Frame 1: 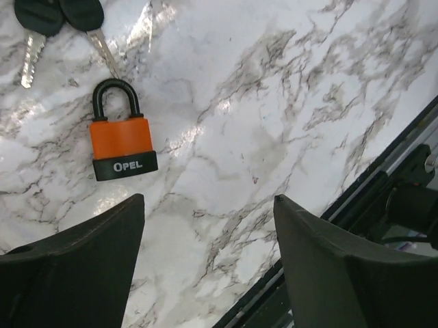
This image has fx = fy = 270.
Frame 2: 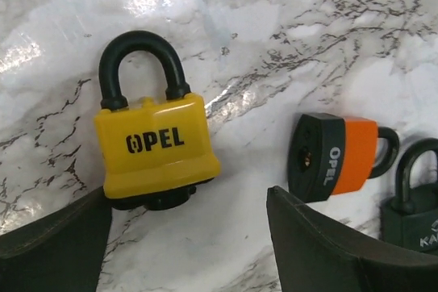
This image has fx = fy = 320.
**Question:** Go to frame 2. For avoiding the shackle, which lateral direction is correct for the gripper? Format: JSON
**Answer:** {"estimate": "right"}

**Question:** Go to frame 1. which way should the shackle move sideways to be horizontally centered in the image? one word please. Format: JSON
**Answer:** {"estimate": "right"}

